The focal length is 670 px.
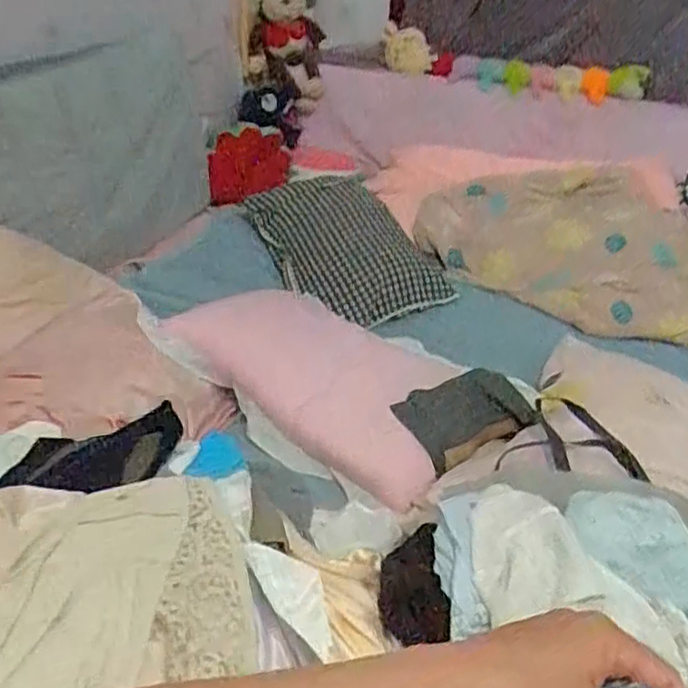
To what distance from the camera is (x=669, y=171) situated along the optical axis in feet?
6.585

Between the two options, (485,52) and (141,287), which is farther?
(485,52)

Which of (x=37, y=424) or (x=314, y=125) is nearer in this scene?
(x=37, y=424)

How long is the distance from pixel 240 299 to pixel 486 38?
1.338 meters

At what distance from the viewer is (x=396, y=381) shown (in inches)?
53.23

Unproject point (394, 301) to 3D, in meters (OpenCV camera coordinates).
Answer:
(0.135, -0.113, 1.778)

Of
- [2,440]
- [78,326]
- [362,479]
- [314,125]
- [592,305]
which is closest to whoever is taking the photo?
[2,440]

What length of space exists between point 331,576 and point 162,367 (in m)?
0.647

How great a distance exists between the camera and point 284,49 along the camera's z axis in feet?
8.785

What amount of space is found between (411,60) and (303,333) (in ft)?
4.376

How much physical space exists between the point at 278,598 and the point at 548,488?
48.6 cm

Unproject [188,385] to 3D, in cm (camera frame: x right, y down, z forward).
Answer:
(-31.4, 8.3, 134.3)

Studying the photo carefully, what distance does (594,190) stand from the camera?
1.853 m

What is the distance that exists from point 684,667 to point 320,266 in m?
1.370

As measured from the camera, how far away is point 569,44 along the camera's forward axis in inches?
83.99

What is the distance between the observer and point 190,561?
0.737m

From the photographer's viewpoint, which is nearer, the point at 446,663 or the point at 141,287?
the point at 446,663

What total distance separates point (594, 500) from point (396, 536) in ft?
0.938

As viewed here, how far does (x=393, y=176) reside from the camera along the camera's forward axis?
220.5 cm

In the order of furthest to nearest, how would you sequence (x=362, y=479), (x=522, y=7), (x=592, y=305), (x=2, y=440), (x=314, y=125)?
(x=314, y=125), (x=522, y=7), (x=592, y=305), (x=362, y=479), (x=2, y=440)

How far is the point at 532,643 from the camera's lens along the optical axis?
0.320 meters

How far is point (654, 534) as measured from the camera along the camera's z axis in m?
0.817

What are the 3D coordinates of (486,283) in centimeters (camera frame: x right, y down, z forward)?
(41.2, -17.4, 191.9)
